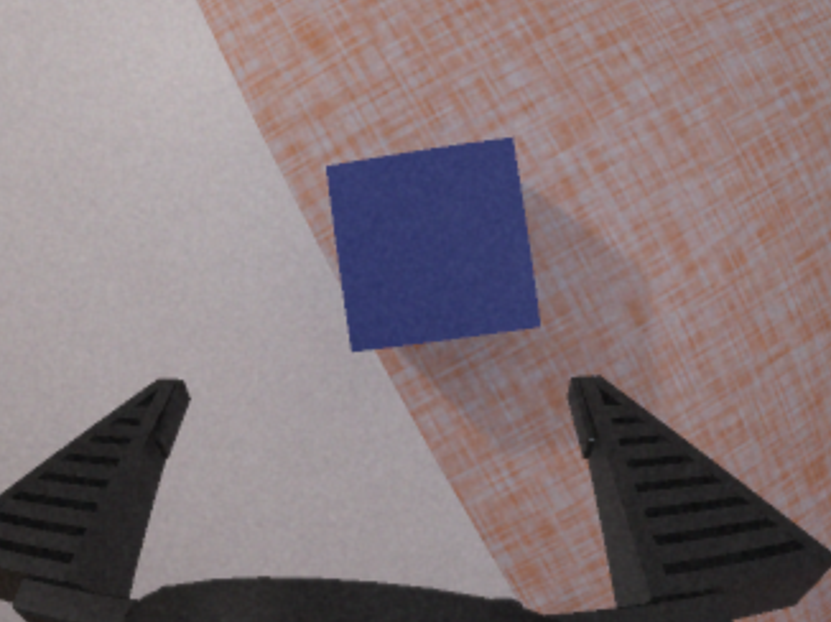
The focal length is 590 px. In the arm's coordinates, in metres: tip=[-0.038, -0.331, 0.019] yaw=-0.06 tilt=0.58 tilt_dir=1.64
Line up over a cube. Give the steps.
Cube: at (432, 245)
Spot straight below the gripper: (419, 334)
Offset right in the picture ~ 0.007 m
Offset up in the picture ~ 0.029 m
Picture right, in the arm's axes = (cos(yaw), sin(yaw)) = (cos(-0.06), sin(-0.06)) = (0.998, -0.060)
Picture up, in the arm's axes = (-sin(yaw), cos(yaw)) = (0.060, 0.998)
Move = offset right * picture right + offset up * picture up = 0.007 * (0.998, -0.060) + 0.029 * (0.060, 0.998) = (0.009, 0.029) m
Target = tip + move = (-0.038, -0.331) + (0.009, 0.029) = (-0.029, -0.302) m
Distance to move = sqrt(0.009**2 + 0.029**2) = 0.030 m
Lined up before the move (within 0.02 m)? 0.030 >= 0.02, so no
